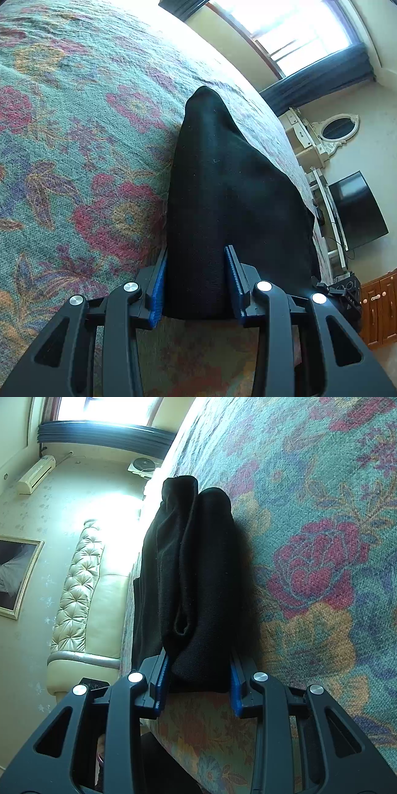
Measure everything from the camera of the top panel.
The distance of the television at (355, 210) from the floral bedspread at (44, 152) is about 89 inches.
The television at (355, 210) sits 58 inches from the camera.
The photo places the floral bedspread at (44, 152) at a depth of 4 inches.
